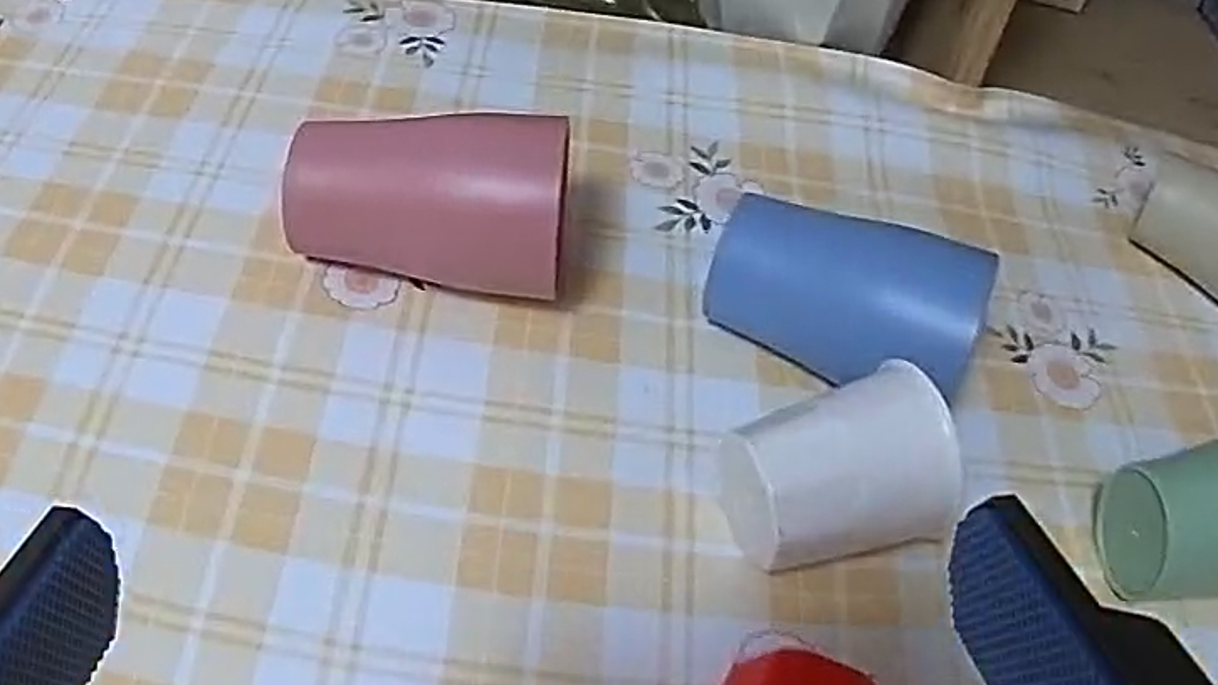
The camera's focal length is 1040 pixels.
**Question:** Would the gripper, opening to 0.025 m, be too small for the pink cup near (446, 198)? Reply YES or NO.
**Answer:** YES.

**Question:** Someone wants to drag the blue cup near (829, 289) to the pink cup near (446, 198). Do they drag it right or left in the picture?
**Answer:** Left.

